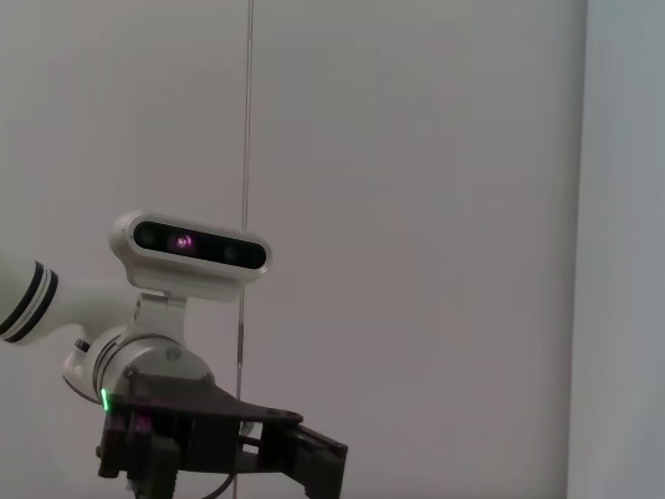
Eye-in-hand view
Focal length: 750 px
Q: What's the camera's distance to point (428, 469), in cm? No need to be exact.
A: The camera is 82 cm from point (428, 469).
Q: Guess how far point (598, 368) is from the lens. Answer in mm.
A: 778 mm from the camera.
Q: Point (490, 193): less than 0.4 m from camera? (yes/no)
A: no
